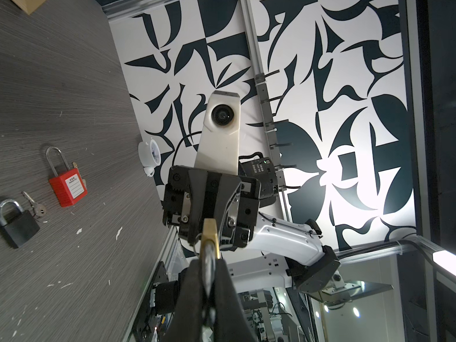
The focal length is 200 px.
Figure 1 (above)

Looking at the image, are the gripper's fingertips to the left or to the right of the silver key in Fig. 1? right
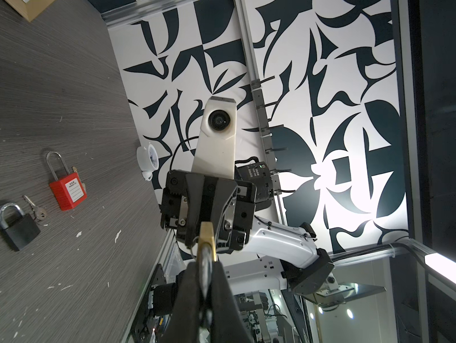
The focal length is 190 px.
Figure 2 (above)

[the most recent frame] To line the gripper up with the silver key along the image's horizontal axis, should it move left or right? left
